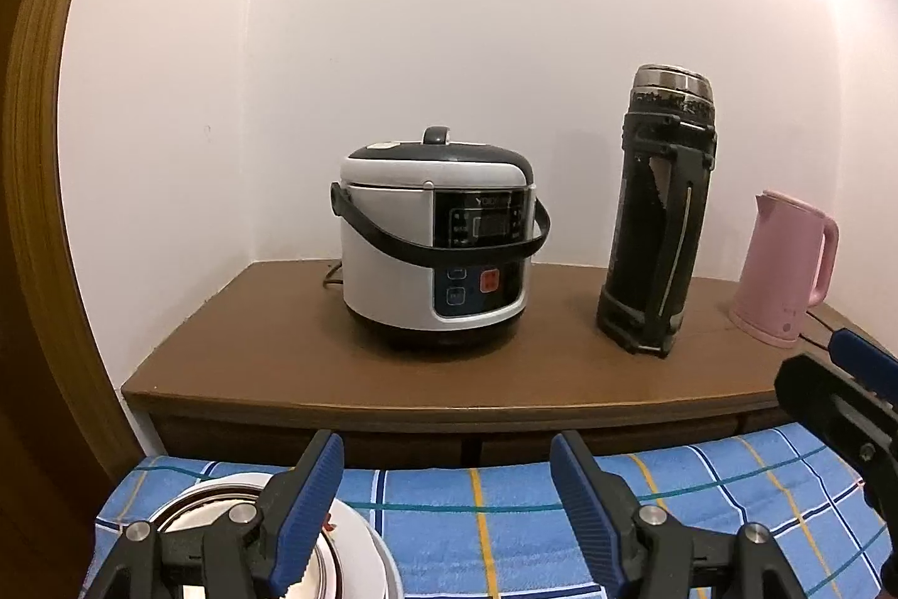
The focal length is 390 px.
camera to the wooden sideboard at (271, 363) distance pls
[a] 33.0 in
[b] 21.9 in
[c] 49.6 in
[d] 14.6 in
[d] 14.6 in

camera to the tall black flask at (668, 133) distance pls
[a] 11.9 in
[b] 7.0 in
[a] 11.9 in

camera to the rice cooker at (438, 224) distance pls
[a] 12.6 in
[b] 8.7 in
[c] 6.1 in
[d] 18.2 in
[a] 12.6 in

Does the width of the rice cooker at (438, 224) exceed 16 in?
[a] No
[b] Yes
[a] No

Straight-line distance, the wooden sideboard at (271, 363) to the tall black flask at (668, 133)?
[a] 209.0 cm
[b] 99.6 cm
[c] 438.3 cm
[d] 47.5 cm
[d] 47.5 cm

